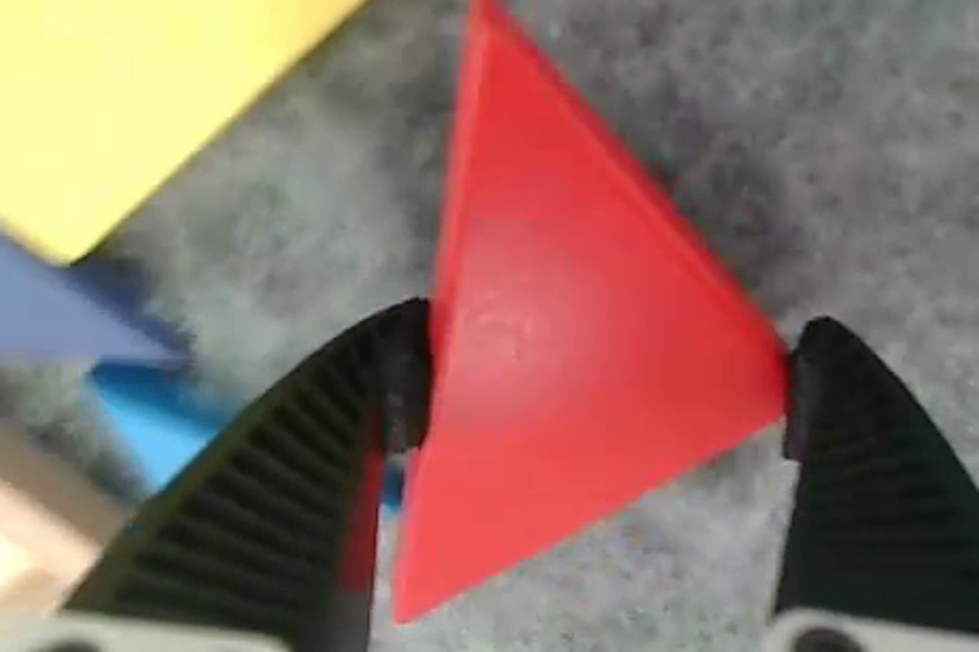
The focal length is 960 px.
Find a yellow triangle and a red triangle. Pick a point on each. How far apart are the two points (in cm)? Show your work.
Yellow triangle: pixel (77, 5), depth ≈ 10.9 cm
Red triangle: pixel (606, 359), depth ≈ 11.8 cm
Difference in the image plane ≈ 7.4 cm
Depth difference = 11.8 - 10.9 = 0.9 cm
Total distance = sqrt(difference in the image plane^2 + depth difference^2) = sqrt(7.4^2 + 0.9^2) = 7.5 cm
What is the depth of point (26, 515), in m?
0.15
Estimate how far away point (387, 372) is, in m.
0.12
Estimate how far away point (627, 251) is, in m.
0.11
